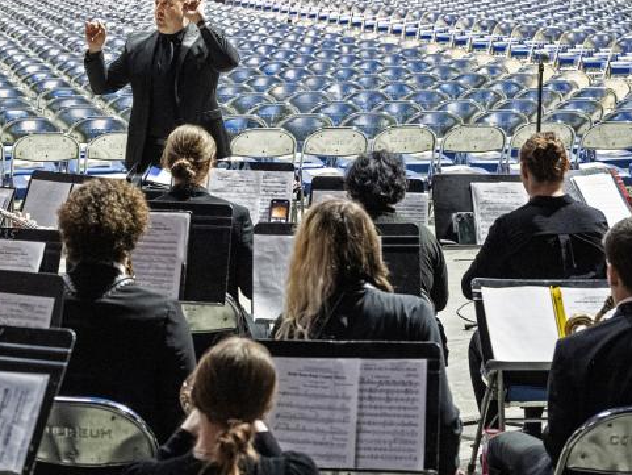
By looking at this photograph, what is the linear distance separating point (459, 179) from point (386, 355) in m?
3.46

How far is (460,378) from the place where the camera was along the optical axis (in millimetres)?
7363

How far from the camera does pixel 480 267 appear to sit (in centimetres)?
612

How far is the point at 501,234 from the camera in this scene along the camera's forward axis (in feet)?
19.8

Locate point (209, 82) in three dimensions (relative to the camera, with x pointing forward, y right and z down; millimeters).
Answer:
(8243, -582, -849)

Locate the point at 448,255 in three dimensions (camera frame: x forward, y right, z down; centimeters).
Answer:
(1027, 89, 12)

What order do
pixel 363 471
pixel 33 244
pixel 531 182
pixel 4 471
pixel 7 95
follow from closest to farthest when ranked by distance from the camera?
pixel 4 471, pixel 363 471, pixel 33 244, pixel 531 182, pixel 7 95

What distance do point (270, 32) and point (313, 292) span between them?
615 inches

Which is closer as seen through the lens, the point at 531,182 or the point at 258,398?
the point at 258,398

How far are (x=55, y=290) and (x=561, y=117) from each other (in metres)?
7.93

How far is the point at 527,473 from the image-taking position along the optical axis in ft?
14.5

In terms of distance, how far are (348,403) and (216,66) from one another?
4.79 metres

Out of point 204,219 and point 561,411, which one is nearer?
point 561,411

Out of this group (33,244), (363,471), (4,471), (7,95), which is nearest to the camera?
(4,471)

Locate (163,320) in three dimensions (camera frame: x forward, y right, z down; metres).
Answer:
(4.25, -0.43, 0.23)

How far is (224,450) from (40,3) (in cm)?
2356

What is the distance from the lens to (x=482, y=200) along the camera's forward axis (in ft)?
22.3

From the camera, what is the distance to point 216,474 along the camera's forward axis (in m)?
3.26

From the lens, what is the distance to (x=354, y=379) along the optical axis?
3.68 meters

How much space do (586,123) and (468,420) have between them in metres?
5.45

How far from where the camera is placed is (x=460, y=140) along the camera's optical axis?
10682 millimetres

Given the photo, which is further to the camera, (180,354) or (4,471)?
(180,354)

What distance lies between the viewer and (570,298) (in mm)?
5139
